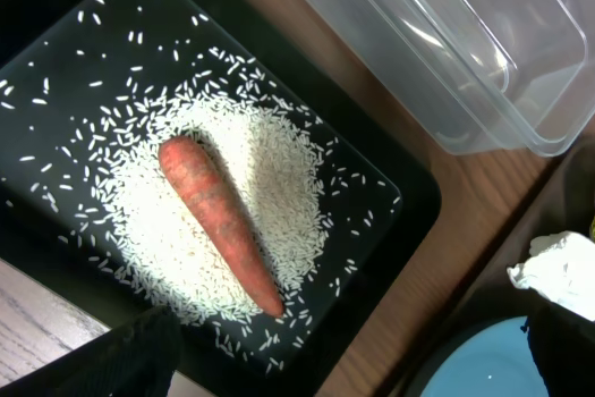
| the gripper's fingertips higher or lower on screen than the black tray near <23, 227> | lower |
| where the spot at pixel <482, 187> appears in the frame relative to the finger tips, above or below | above |
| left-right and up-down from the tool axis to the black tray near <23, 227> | left by 18.7 centimetres, down by 3.7 centimetres |
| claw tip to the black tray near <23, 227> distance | 21.9 centimetres |
